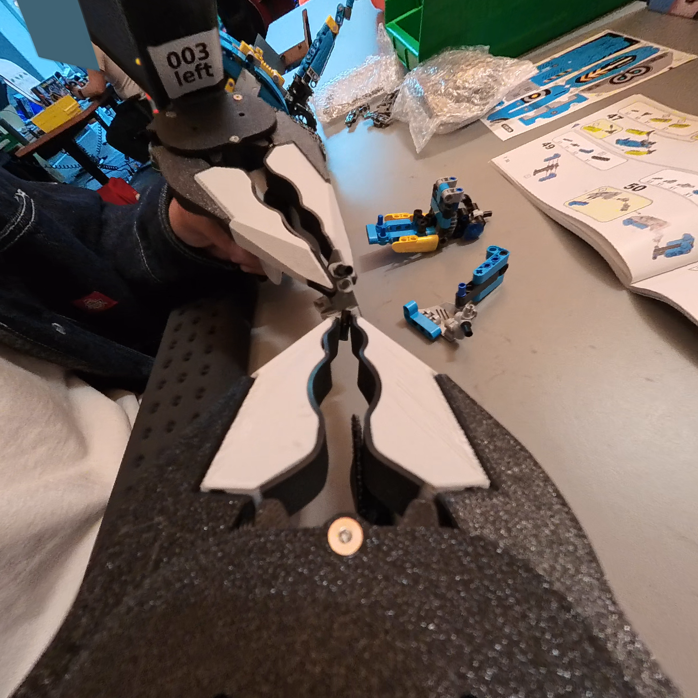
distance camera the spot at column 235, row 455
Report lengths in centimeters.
7.0 centimeters
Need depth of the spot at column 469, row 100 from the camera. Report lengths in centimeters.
30.4 centimeters
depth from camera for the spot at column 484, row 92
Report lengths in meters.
0.298 meters
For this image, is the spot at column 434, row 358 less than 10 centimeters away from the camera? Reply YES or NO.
NO
